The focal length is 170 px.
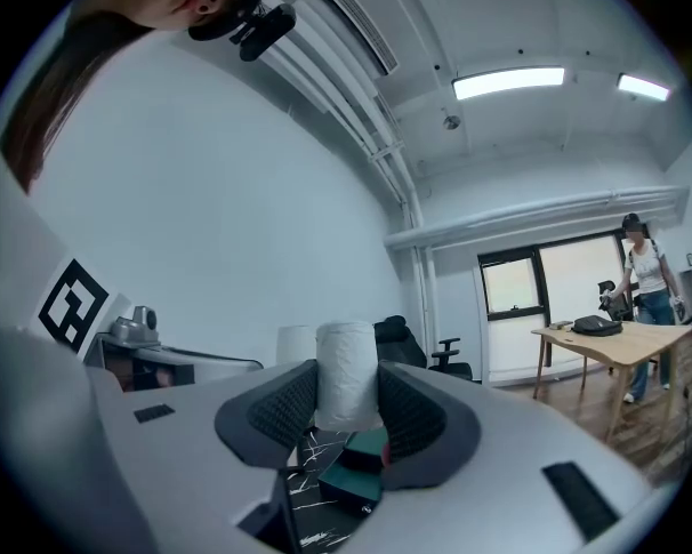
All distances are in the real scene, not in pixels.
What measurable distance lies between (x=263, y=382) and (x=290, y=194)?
1.138m

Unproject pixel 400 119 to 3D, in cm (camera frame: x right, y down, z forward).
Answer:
(69.1, -204.2, 166.9)

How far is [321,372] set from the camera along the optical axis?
0.324ft

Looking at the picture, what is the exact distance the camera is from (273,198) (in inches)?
34.87

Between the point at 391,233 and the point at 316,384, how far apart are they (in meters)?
2.676

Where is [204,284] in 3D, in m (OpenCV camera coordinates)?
(-0.552, 0.034, 0.562)

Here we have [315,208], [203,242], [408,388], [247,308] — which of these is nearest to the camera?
[408,388]

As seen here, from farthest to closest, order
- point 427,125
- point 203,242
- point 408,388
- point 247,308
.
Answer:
point 427,125
point 247,308
point 203,242
point 408,388

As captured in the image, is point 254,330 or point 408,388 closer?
point 408,388

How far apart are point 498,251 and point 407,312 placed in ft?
5.339

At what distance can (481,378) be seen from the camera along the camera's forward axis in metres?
1.748

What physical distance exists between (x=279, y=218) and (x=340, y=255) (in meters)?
0.593

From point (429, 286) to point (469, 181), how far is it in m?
1.714

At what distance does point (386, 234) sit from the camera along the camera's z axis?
2.399 metres

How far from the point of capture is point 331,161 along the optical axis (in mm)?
1455

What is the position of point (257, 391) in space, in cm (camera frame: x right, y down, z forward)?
(-3.7, 4.8, 6.0)

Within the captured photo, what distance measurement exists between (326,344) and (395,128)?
2428 millimetres

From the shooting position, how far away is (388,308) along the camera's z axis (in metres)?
2.039

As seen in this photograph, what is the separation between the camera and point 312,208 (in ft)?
3.790

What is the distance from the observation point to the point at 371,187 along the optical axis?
7.236 feet

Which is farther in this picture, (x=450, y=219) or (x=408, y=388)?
(x=450, y=219)

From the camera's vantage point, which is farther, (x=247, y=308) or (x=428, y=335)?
(x=428, y=335)

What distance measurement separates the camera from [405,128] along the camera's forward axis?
5.902 ft
